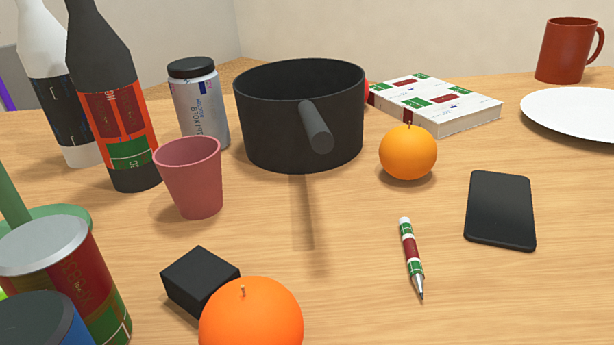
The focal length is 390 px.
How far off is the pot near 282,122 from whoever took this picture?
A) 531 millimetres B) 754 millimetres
A

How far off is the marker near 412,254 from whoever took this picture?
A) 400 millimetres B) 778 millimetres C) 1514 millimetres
A

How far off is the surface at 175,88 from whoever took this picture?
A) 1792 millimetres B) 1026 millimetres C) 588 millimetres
C

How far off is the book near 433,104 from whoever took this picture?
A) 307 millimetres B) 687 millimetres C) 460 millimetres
B

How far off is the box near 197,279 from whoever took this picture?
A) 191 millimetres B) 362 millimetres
B

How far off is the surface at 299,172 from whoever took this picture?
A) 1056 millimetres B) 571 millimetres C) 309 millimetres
B

